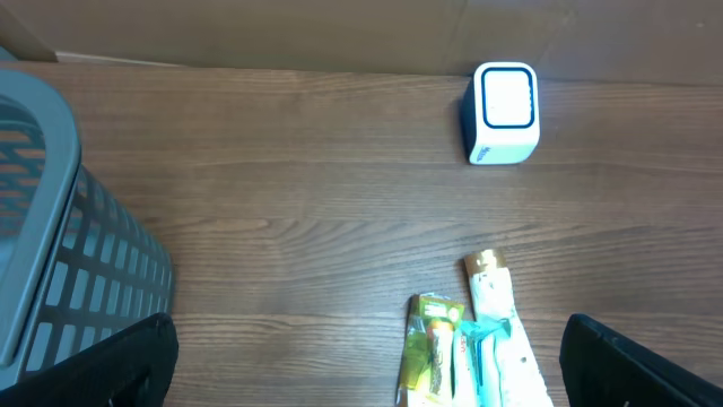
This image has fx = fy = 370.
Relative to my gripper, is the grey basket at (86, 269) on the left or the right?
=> left
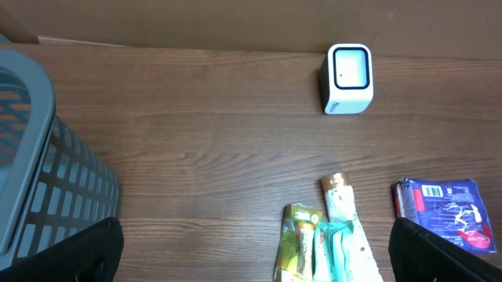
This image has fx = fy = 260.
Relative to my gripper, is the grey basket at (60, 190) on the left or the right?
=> left
